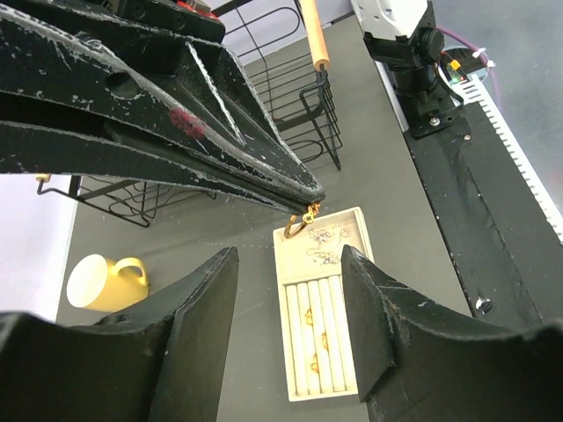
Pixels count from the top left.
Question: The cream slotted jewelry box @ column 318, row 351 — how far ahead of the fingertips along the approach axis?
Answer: 6.2 cm.

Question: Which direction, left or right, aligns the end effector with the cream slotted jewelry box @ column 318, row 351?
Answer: Right.

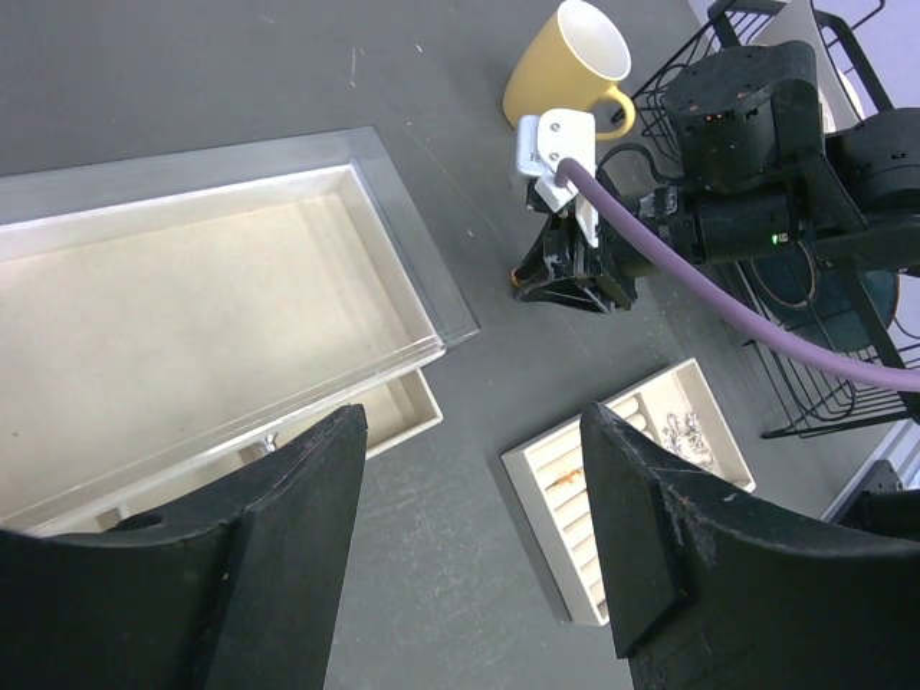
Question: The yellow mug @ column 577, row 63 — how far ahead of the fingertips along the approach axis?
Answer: 38.8 cm.

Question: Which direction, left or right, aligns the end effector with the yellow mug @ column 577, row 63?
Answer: Right.

